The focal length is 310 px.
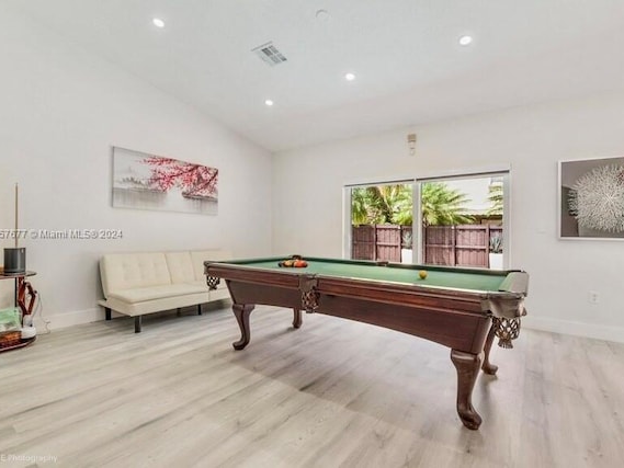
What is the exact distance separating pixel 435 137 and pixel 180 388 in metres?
4.12

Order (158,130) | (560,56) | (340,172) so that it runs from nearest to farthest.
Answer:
1. (560,56)
2. (158,130)
3. (340,172)

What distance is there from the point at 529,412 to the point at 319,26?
139 inches

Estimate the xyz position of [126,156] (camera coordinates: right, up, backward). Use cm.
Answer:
(-240, 101, -410)

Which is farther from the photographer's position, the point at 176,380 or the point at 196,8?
the point at 196,8

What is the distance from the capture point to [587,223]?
325 cm

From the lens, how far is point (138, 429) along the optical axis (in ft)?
5.86

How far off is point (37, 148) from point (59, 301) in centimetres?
172

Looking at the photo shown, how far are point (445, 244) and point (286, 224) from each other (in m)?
2.88

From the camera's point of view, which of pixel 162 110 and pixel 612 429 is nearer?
pixel 612 429

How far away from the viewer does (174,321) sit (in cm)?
391

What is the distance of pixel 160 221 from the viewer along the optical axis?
4.47 metres

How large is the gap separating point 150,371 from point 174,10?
3.31 metres

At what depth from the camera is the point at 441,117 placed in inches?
161

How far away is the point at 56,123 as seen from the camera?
3.57 meters

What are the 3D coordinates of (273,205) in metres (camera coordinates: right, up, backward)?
(-0.74, 0.56, -6.10)

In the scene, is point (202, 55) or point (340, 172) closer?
point (202, 55)

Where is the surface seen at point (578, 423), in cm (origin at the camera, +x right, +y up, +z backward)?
(159, -113, -177)

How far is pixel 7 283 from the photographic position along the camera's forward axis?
130 inches

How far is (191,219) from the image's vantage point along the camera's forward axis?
4.81 meters

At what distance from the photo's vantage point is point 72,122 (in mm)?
3682

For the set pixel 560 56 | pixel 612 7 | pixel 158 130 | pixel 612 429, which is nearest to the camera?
pixel 612 429

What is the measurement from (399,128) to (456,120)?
79 cm
